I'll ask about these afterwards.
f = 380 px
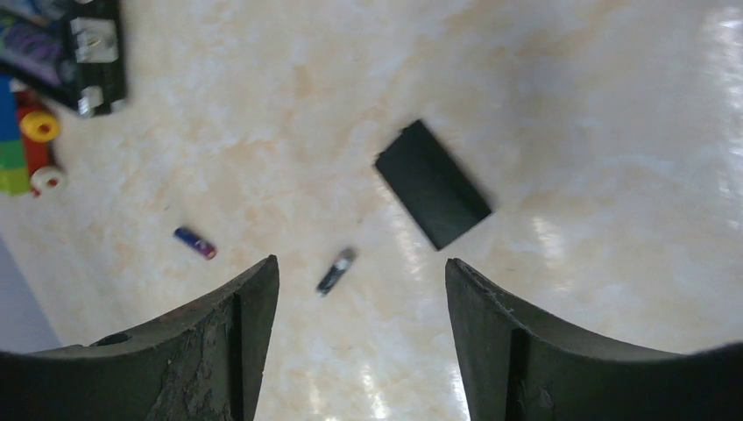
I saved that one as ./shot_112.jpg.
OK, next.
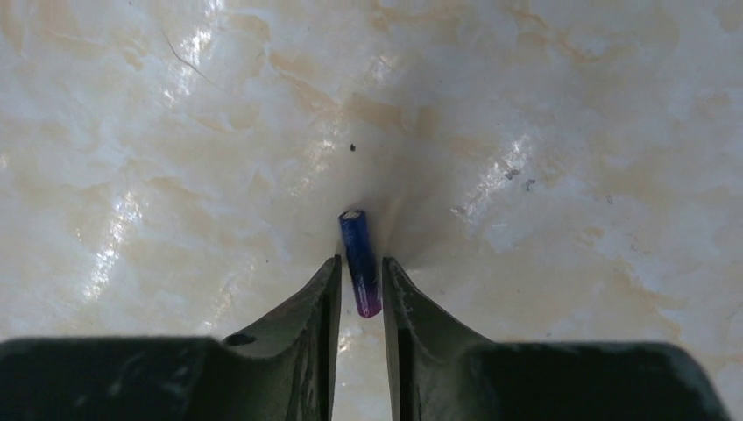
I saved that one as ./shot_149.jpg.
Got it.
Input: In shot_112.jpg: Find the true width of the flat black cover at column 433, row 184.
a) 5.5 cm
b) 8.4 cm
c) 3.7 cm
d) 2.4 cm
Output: c) 3.7 cm
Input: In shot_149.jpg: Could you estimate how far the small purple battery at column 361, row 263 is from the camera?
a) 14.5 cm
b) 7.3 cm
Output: a) 14.5 cm
